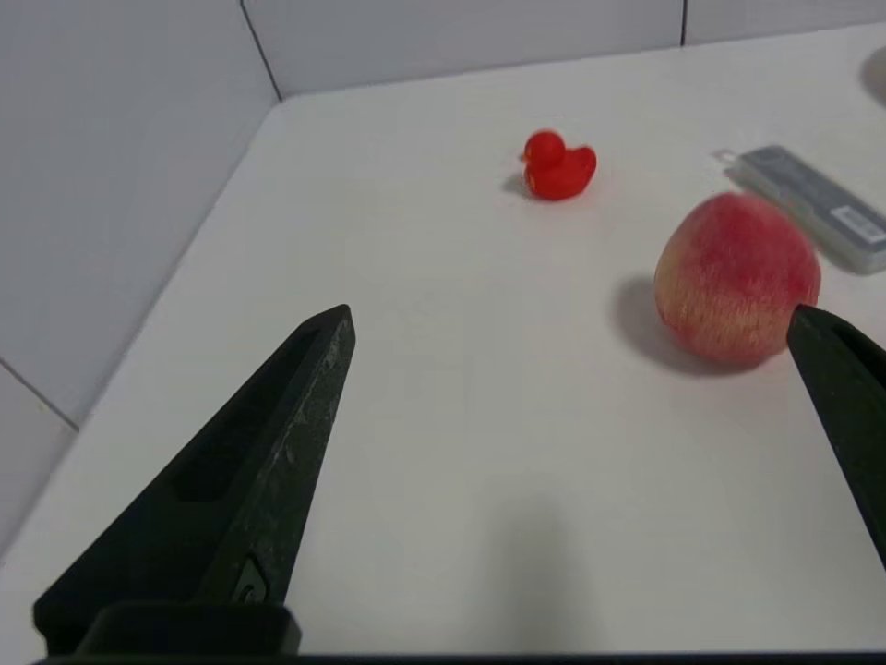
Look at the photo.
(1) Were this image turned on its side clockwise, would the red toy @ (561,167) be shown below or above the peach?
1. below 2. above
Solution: 2.
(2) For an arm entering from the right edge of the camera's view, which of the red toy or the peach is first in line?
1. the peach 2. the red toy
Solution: 1.
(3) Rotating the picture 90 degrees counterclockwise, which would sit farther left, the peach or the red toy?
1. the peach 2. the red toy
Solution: 2.
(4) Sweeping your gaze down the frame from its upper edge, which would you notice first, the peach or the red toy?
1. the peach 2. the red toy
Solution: 2.
